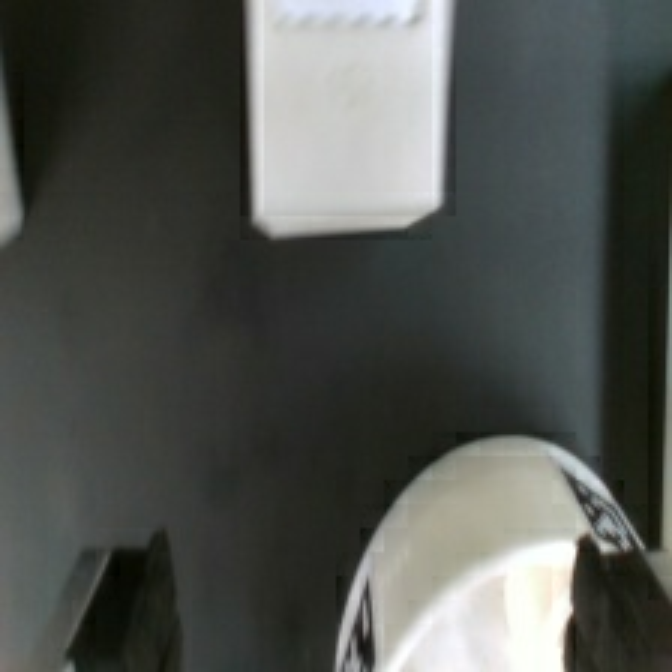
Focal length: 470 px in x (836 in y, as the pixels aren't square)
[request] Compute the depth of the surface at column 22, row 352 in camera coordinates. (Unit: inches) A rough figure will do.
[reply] 5 inches
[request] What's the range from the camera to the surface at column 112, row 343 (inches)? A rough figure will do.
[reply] 5 inches
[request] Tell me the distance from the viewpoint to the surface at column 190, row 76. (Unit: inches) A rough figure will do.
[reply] 5 inches
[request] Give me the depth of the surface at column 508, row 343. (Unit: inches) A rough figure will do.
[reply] 5 inches
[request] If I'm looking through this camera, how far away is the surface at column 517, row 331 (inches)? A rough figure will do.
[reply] 5 inches
